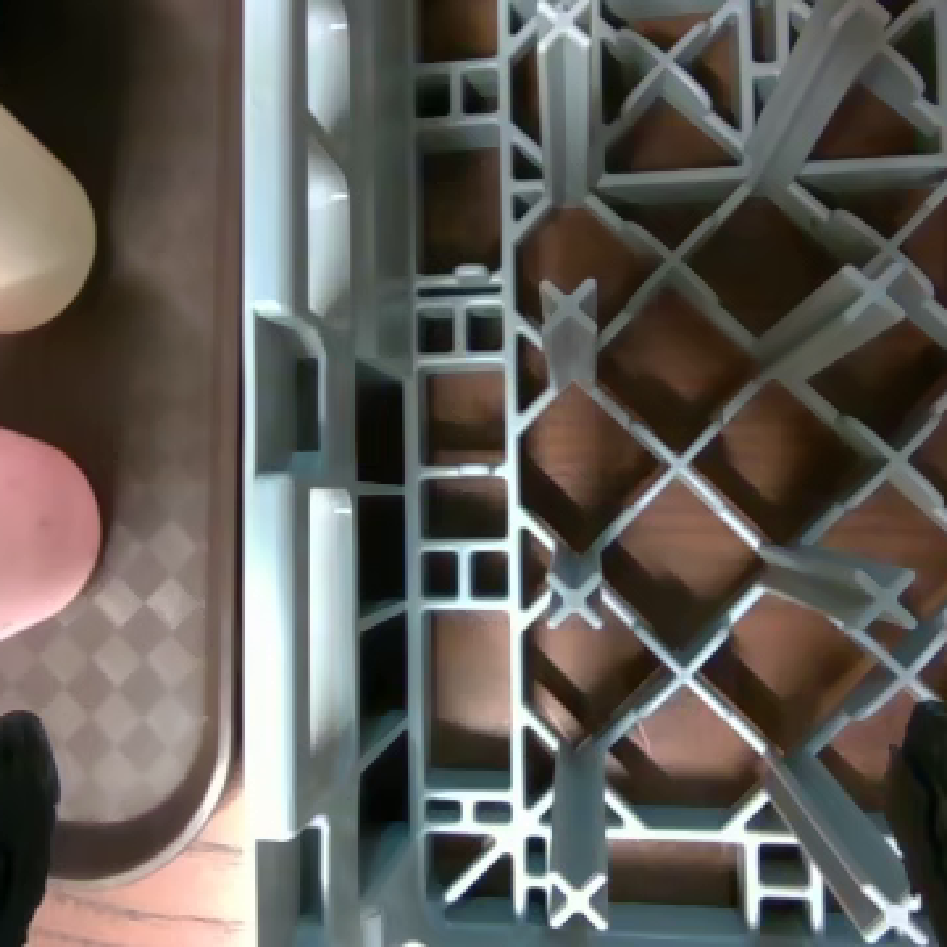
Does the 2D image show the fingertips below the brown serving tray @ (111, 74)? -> Yes
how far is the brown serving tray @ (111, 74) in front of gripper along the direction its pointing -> Approx. 22.2 cm
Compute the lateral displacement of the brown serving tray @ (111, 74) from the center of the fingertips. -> 11.0 cm left
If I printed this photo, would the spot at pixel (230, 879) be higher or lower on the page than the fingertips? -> Lower
